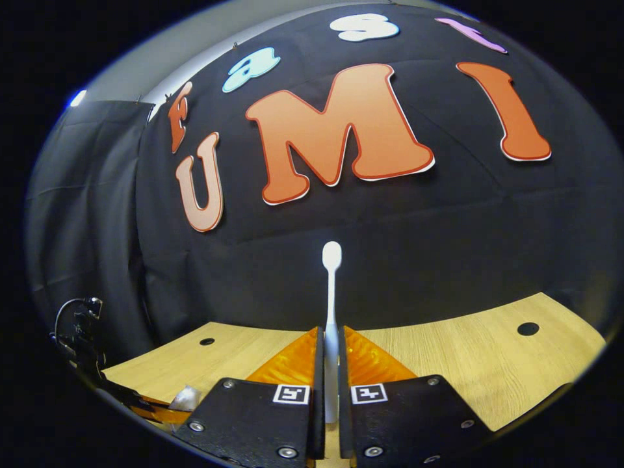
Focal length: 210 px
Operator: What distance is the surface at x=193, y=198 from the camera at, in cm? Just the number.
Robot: 58.3
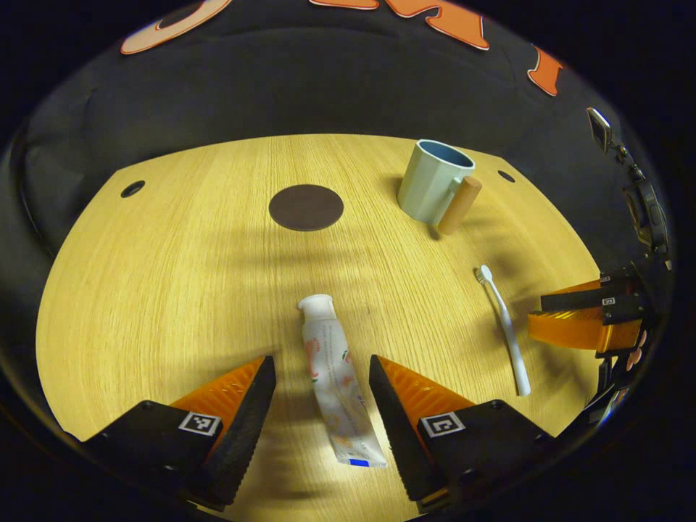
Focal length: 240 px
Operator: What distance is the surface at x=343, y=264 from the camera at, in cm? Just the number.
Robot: 24.4
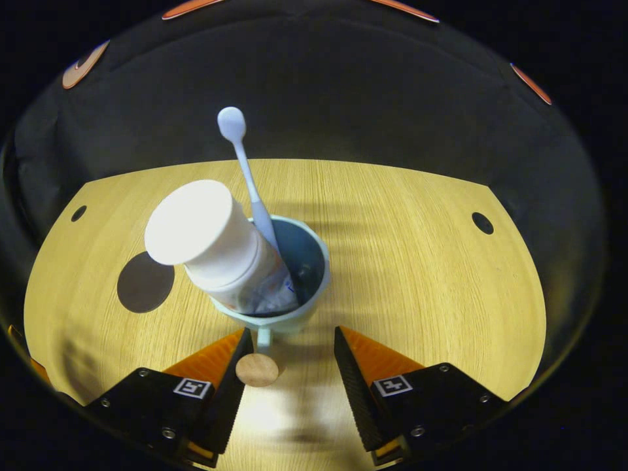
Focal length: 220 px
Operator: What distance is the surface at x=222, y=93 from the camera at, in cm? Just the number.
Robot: 21.3
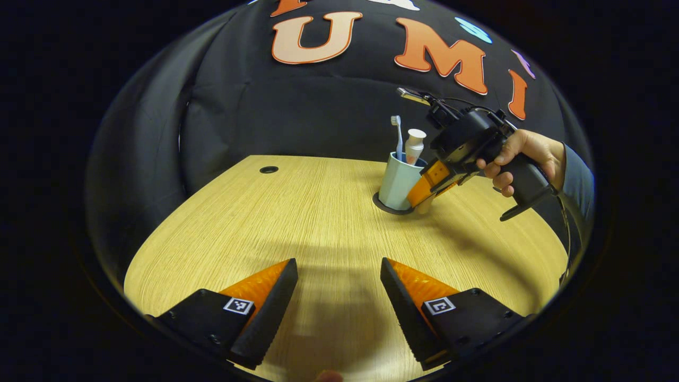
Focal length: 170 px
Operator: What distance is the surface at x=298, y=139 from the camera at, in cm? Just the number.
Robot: 54.5
